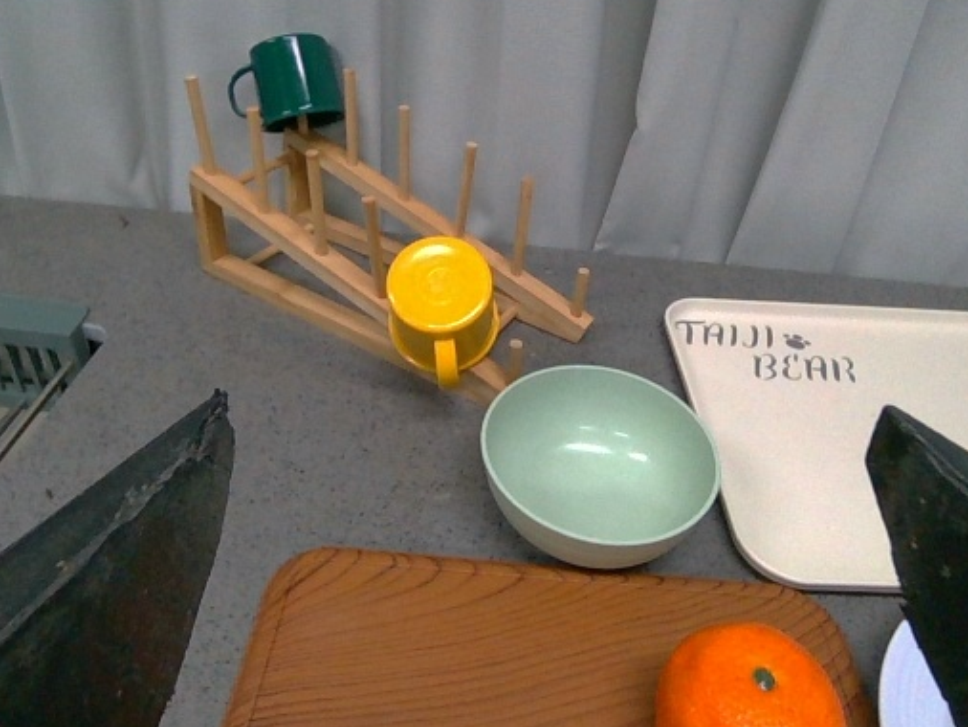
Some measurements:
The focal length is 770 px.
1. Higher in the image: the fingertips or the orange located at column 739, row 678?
the fingertips
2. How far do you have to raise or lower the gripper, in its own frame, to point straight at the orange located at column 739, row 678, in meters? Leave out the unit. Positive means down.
0.221
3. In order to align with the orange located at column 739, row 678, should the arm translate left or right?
right
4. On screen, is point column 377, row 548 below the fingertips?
yes
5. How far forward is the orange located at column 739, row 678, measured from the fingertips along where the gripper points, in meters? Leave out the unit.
0.106
